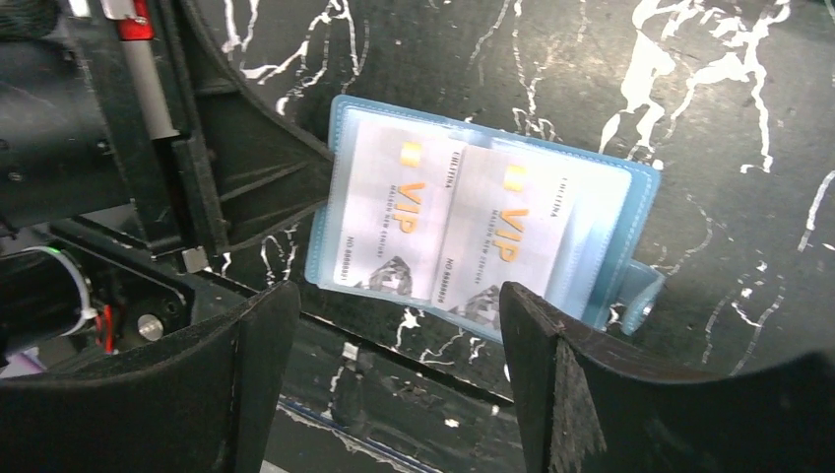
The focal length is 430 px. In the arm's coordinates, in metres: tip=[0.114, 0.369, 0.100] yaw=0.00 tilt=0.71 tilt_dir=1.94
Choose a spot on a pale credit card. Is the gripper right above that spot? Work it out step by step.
Pale credit card: at (407, 163)
Spot straight below the gripper: (442, 245)
Gap right in the picture ≈ -0.015 m
Gap up in the picture ≈ 0.042 m
Picture right, in the arm's axes = (cos(yaw), sin(yaw)) = (cos(0.00), sin(0.00)) = (1.000, 0.000)
Picture up, in the arm's axes = (-sin(yaw), cos(yaw)) = (0.000, 1.000)
Move = gap right · picture right + gap up · picture up = -0.015 · (1.000, 0.000) + 0.042 · (0.000, 1.000) = (-0.015, 0.042) m
Goal = tip + move = (0.114, 0.369) + (-0.015, 0.042) = (0.099, 0.411) m
Distance to move = √((-0.015)² + 0.042²) = 0.045 m
Lined up (within 0.02 m)? 0.045 ≥ 0.02, so no
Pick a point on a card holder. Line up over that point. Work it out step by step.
Card holder: at (596, 280)
Spot straight below the gripper: (442, 245)
Gap right in the picture ≈ 0.074 m
Gap up in the picture ≈ -0.013 m
Picture right, in the arm's axes = (cos(yaw), sin(yaw)) = (cos(0.00), sin(0.00)) = (1.000, 0.000)
Picture up, in the arm's axes = (-sin(yaw), cos(yaw)) = (0.000, 1.000)
Move = gap right · picture right + gap up · picture up = 0.074 · (1.000, 0.000) + (-0.013) · (0.000, 1.000) = (0.074, -0.013) m
Goal = tip + move = (0.114, 0.369) + (0.074, -0.013) = (0.188, 0.356) m
Distance to move = √(0.074² + (-0.013)²) = 0.075 m
Lined up before the move (within 0.02 m)? 0.075 ≥ 0.02, so no
